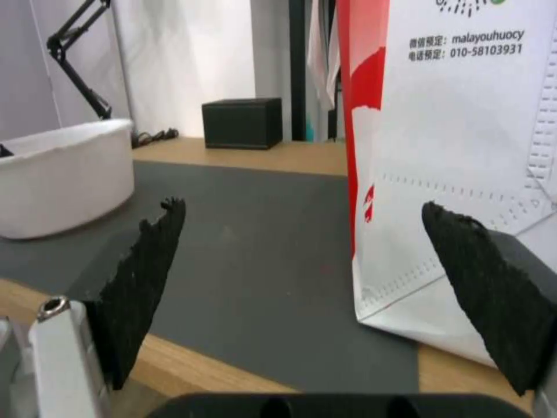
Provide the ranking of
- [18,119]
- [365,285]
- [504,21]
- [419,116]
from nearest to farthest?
1. [504,21]
2. [419,116]
3. [365,285]
4. [18,119]

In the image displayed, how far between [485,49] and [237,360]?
0.757 feet

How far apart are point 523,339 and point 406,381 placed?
13.9cm

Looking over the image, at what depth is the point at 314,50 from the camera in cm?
31.7

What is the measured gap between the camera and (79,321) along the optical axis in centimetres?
6.7

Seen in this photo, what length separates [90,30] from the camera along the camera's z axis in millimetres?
1008

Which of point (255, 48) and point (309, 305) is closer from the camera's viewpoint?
point (309, 305)

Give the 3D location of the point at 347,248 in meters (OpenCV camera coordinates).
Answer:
(0.081, 0.038, 0.343)

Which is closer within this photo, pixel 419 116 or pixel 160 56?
pixel 419 116

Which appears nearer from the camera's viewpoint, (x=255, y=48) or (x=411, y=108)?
(x=411, y=108)

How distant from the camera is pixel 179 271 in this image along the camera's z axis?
0.33 metres

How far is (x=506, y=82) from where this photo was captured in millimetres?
161

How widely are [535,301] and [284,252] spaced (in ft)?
0.91

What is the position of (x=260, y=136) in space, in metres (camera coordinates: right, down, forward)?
(-0.055, -0.145, 0.767)

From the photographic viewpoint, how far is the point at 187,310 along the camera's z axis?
10.76 inches

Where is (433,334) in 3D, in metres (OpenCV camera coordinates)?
(0.116, 0.072, 0.212)

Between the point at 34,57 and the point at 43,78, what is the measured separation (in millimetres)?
60

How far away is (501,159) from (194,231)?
351 mm

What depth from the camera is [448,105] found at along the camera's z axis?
18.0 cm

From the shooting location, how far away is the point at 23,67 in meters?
1.06

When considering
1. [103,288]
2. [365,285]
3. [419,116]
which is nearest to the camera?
[103,288]

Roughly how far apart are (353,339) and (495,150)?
14.3 centimetres

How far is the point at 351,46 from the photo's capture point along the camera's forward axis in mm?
231
